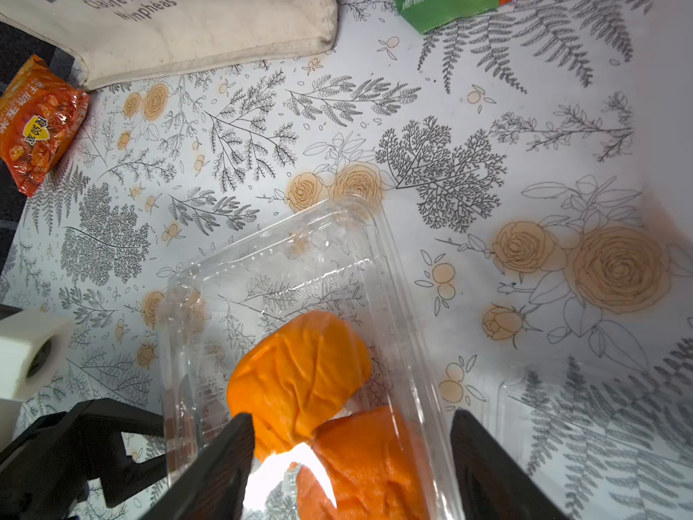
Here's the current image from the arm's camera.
1. Camera distance of the surface at x=465, y=423, in inches? Leave out the unit.
3.4
2. Give me the range from the camera to the surface at x=57, y=377. In inches, please. Leave out the unit.
12.2
3. Judging by depth only, is the surface at x=176, y=201 nearer to the viewer than the surface at x=525, y=198?
no
